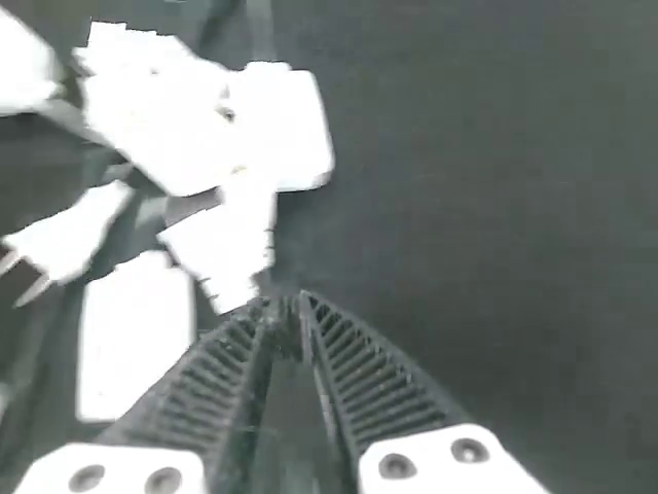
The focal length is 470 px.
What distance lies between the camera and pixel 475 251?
0.216 metres

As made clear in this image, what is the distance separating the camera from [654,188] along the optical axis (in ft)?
0.802

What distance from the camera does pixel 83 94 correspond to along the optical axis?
0.636 ft

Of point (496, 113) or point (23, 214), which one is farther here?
point (496, 113)

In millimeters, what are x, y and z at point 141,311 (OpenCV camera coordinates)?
(-69, 27, 179)

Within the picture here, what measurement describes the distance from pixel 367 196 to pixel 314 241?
0.033 m

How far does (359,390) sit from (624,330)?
0.188 meters

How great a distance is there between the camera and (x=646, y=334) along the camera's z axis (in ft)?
0.736

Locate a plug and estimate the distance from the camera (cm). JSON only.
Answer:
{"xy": [222, 241], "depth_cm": 18.0}

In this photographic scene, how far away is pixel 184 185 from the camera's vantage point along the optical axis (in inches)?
7.19

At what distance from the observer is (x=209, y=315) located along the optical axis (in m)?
0.184

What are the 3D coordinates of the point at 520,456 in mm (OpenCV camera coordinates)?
(84, 92, 199)

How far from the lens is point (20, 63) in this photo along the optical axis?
7.18 inches

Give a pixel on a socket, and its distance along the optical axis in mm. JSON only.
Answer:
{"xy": [277, 124], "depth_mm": 194}

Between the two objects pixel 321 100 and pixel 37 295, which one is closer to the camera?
pixel 37 295

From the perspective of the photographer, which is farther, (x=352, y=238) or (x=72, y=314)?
(x=352, y=238)

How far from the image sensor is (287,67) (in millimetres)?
213

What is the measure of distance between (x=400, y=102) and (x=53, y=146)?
0.500 ft

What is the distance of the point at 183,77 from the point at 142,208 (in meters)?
0.055
